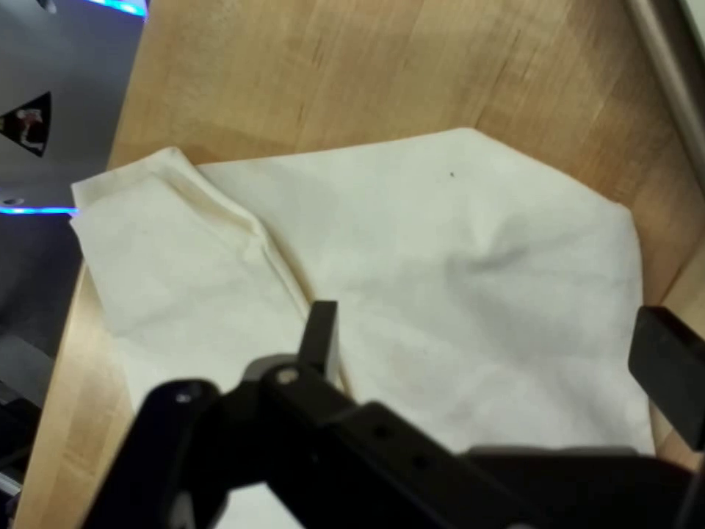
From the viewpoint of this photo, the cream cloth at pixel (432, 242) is 20 cm away.
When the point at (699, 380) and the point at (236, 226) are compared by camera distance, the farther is the point at (236, 226).
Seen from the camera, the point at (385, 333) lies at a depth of 22 cm.
